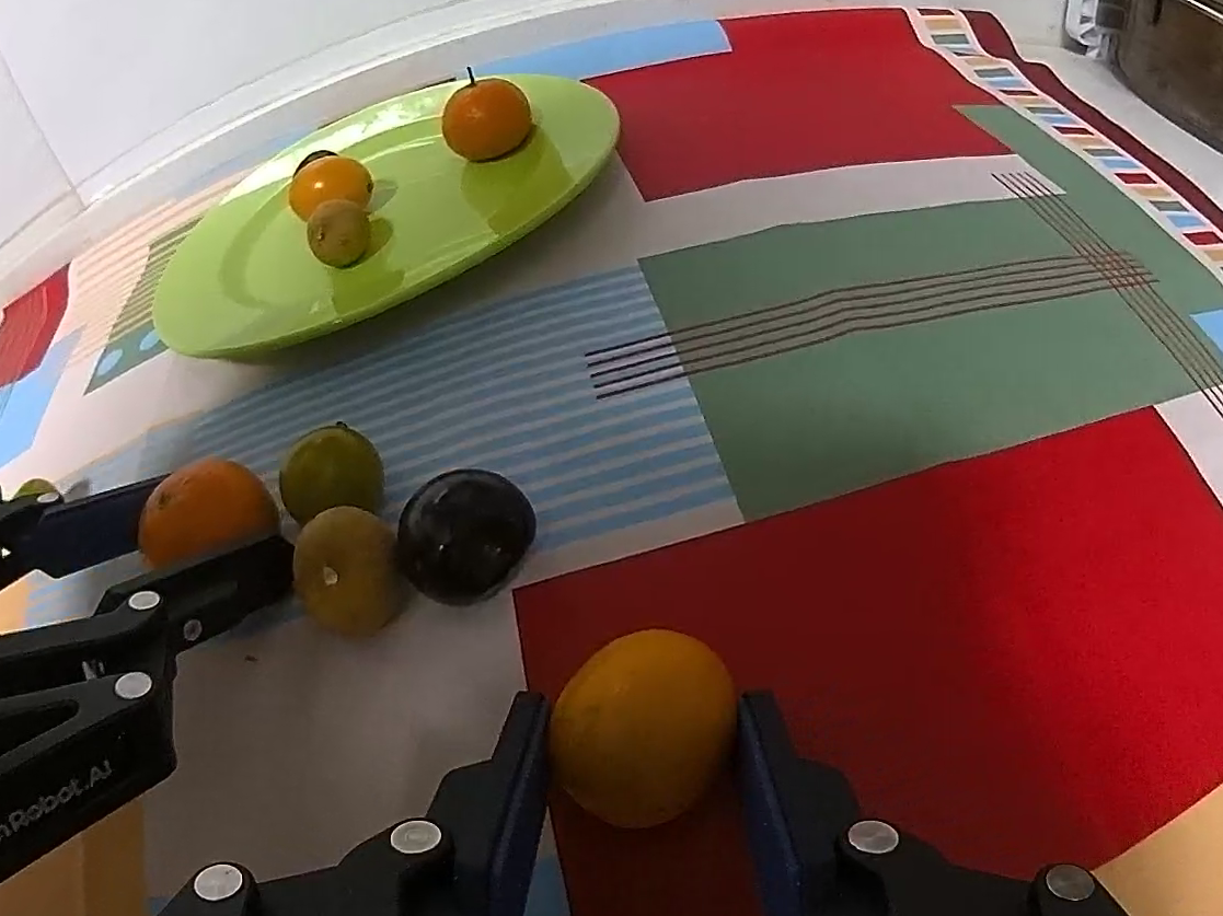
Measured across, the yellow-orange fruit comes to 29 mm.
